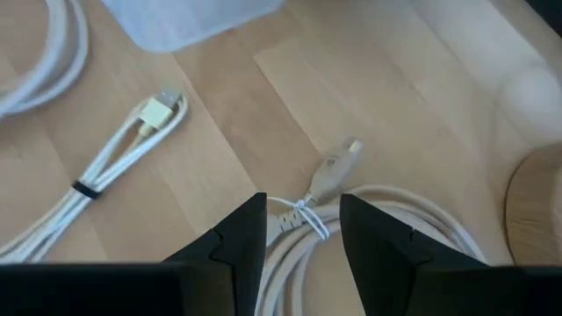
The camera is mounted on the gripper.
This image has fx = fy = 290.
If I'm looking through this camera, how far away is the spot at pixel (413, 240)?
The depth is 6.9 centimeters.
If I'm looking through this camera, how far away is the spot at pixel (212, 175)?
The depth is 18.0 centimeters.
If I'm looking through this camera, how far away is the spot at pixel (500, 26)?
The depth is 23.9 centimeters.
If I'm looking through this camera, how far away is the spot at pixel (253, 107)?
The depth is 19.6 centimeters.
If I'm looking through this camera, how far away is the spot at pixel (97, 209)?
The depth is 16.7 centimeters.
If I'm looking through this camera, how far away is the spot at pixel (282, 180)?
The depth is 18.4 centimeters.
